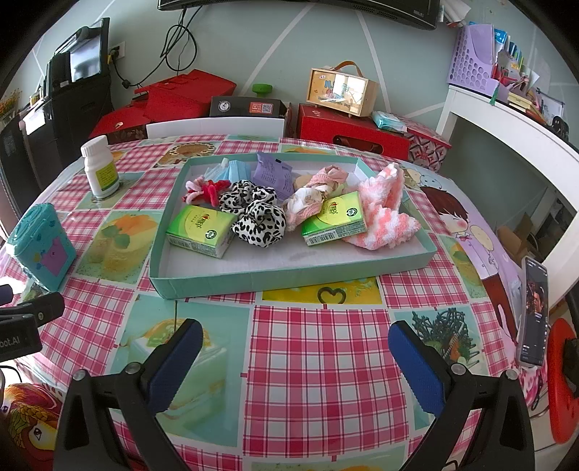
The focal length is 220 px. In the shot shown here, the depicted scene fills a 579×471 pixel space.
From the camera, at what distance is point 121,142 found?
0.58m

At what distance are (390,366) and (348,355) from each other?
1.52 inches

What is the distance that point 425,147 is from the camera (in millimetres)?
591

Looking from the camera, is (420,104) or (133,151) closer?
(133,151)

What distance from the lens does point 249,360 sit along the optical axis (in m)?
0.15

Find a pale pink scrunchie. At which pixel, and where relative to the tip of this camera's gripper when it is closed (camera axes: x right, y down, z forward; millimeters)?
(311, 195), offset (18, -98, 92)

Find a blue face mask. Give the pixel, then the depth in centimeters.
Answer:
[235, 170], 28.0 centimeters

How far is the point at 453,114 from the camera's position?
1.781 feet

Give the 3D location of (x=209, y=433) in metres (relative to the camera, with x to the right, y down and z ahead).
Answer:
(-0.057, 0.121, 0.107)

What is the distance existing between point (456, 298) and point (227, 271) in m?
0.26

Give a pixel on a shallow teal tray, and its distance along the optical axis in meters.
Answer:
(290, 279), 0.189 meters

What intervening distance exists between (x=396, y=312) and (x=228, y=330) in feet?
0.50

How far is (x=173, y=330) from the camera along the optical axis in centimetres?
15.8

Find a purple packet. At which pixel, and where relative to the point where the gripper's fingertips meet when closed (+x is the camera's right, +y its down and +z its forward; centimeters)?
(273, 175), offset (-2.7, -14.1, 14.9)

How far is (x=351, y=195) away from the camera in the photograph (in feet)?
0.72

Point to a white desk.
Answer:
(514, 130)

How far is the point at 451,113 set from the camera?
0.54 meters

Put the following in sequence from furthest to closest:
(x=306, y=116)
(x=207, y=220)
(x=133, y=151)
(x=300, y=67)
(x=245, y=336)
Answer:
(x=300, y=67)
(x=306, y=116)
(x=133, y=151)
(x=207, y=220)
(x=245, y=336)

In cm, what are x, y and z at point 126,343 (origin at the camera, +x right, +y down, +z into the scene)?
(-14.3, 7.5, 14.0)

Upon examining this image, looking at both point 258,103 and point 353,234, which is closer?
point 353,234

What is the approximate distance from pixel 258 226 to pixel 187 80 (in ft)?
2.29

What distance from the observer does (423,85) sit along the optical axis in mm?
567

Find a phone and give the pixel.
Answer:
(534, 312)
